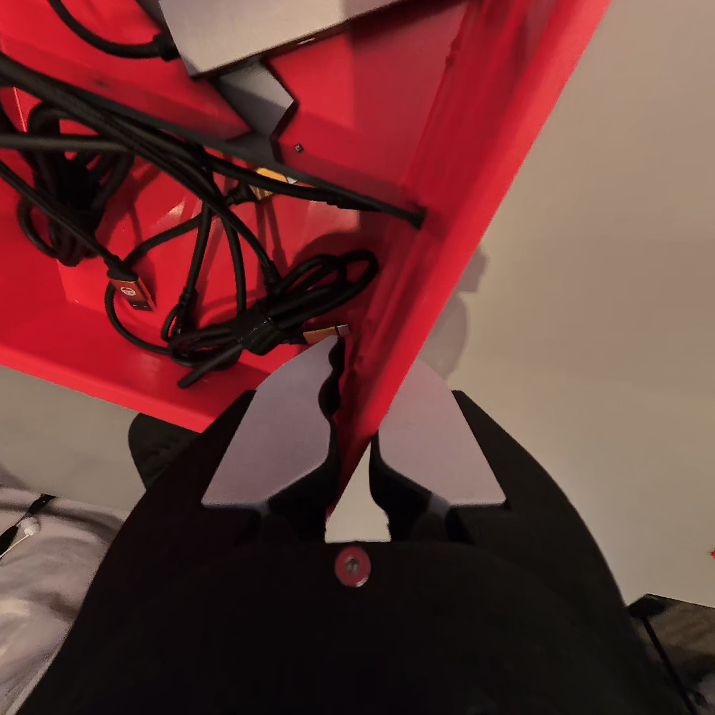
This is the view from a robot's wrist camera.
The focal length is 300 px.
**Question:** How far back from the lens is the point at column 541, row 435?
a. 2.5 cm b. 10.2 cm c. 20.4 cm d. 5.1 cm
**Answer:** c

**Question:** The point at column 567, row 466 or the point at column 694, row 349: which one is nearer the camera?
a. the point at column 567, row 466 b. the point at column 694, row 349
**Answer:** b

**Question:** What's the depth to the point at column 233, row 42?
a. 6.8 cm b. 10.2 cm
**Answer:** b

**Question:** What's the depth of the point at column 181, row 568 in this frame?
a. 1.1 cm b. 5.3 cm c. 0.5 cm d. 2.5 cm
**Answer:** b

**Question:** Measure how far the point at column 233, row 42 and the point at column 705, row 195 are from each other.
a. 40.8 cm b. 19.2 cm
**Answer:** b

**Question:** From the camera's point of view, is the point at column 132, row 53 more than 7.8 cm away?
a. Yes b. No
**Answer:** a

